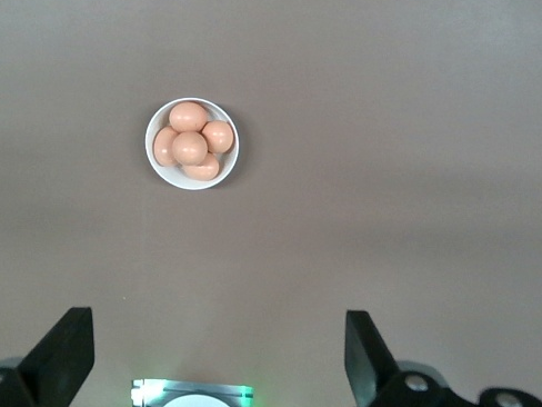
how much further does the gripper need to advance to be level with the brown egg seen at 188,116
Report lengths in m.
0.380 m.
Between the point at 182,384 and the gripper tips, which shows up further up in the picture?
The gripper tips.
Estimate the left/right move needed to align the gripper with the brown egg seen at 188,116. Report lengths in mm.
Left 64 mm.
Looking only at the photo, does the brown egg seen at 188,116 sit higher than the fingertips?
Yes.
